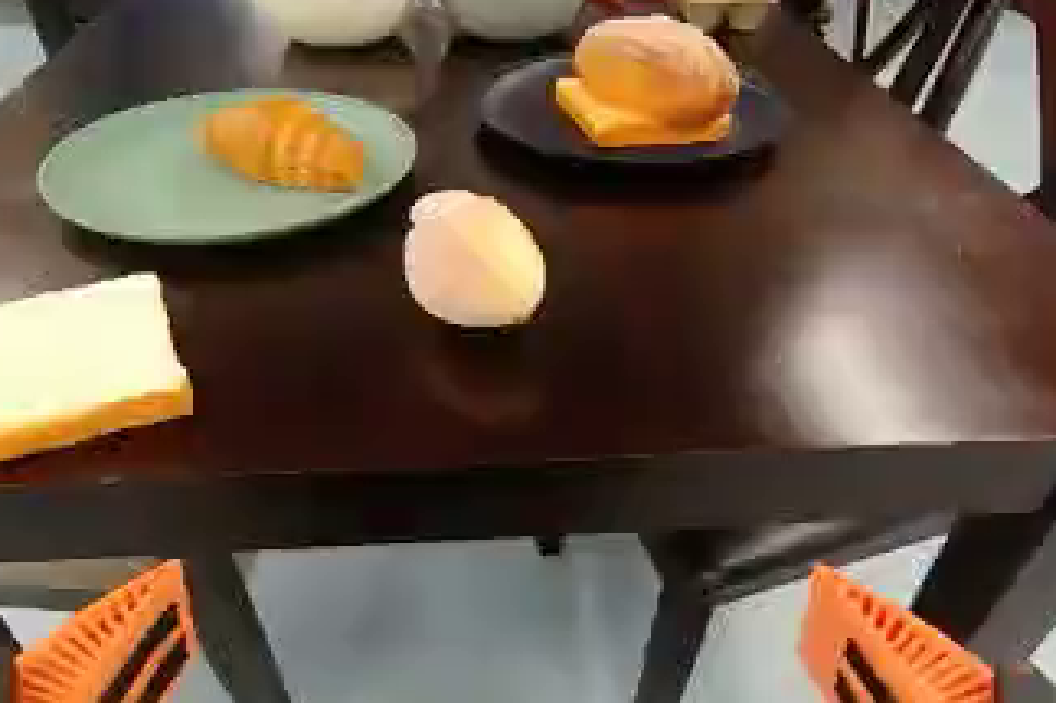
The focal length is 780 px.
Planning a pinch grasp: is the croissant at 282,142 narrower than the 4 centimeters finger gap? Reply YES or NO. NO
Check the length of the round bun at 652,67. 12.5 centimeters
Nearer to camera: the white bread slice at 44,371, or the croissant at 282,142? The white bread slice
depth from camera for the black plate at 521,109 63.2 centimeters
